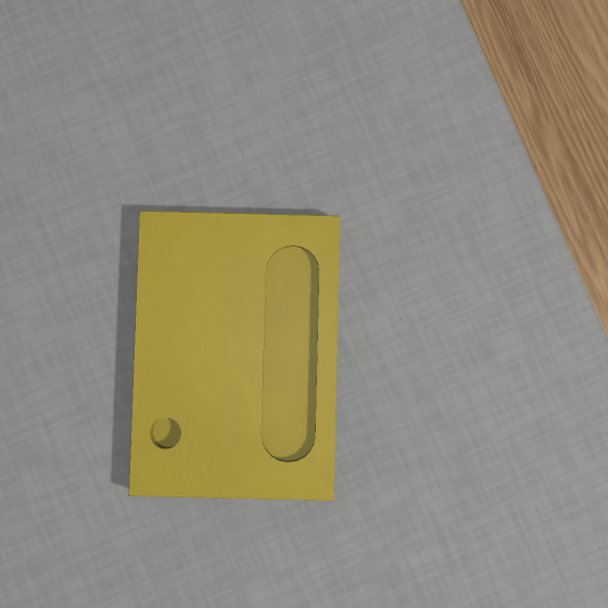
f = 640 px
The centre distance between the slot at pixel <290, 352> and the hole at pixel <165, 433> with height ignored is 6 centimeters.
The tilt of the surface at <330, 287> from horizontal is 0°.
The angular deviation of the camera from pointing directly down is 3°.
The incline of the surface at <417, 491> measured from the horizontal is 0°.
